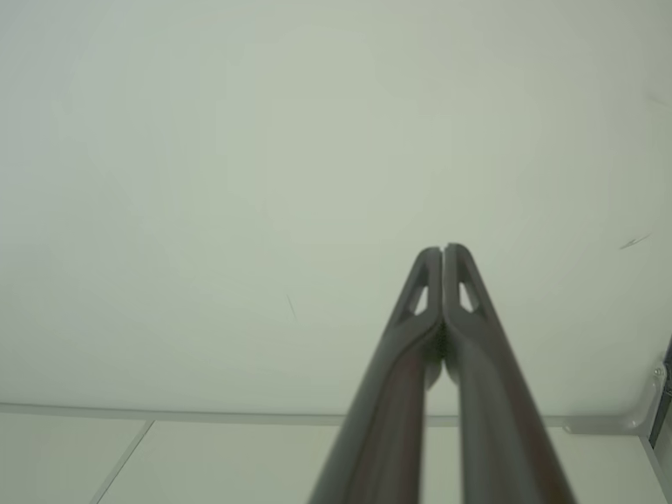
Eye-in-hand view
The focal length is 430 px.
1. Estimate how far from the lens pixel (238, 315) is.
The camera is 96.6 centimeters from pixel (238, 315).
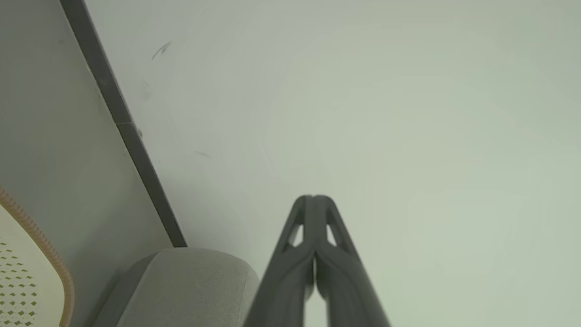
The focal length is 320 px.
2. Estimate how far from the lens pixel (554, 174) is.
The camera is 73.0 centimeters from pixel (554, 174).
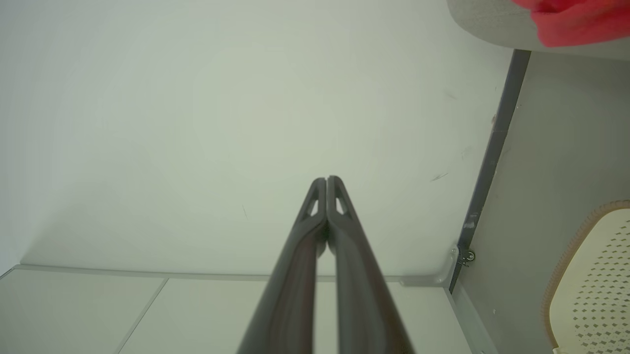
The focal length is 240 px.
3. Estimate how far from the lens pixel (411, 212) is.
The camera is 89.1 centimeters from pixel (411, 212).
